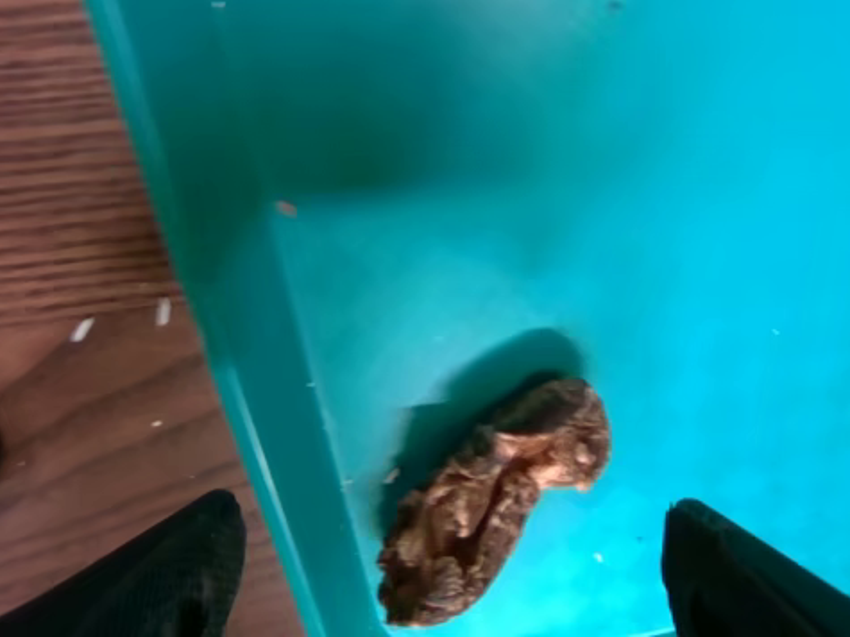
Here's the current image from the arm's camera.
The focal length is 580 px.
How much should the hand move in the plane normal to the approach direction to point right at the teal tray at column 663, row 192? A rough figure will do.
right 5 cm, then up 4 cm
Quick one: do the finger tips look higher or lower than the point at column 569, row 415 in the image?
lower
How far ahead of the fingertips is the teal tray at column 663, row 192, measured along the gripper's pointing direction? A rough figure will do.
6 cm
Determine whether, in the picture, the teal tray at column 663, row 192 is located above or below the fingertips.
above
